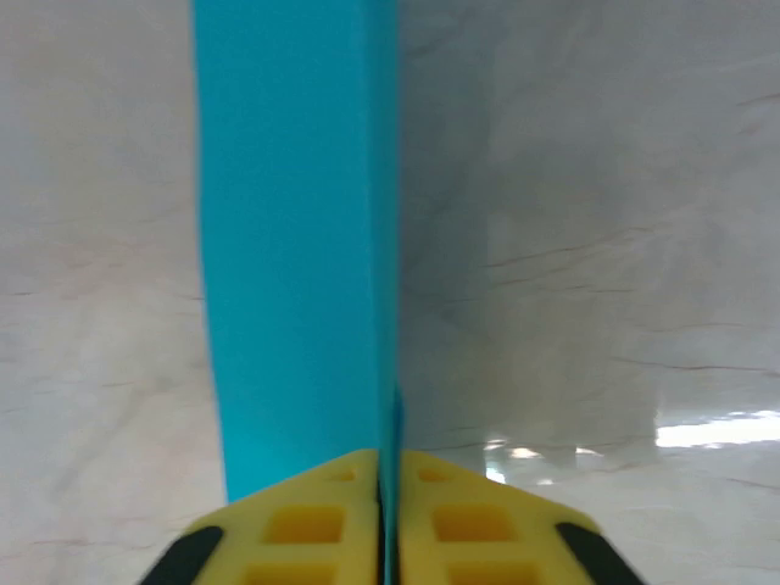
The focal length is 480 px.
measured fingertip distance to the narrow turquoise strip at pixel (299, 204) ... 6.5 cm.
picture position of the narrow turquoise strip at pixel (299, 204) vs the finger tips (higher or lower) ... Higher.
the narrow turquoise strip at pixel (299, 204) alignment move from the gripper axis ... 2.1 cm left and 4.1 cm up.
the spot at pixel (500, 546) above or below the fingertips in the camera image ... Below.
